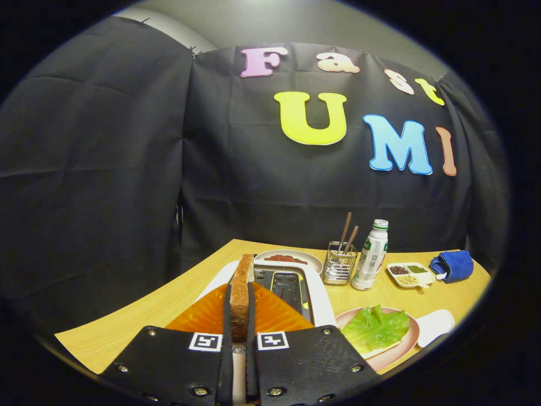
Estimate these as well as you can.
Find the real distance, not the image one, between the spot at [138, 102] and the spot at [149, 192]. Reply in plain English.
Going straight from the spot at [138, 102] to the spot at [149, 192] covers 456 millimetres.
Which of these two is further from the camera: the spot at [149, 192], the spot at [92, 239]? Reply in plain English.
Between the spot at [149, 192] and the spot at [92, 239], the greater distance from the camera belongs to the spot at [149, 192].
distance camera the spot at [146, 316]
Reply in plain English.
From the lens, the spot at [146, 316] is about 238 millimetres away.
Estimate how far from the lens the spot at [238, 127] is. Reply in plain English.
Measured from the camera, the spot at [238, 127] is 761 millimetres away.
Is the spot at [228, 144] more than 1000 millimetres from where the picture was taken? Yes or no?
no
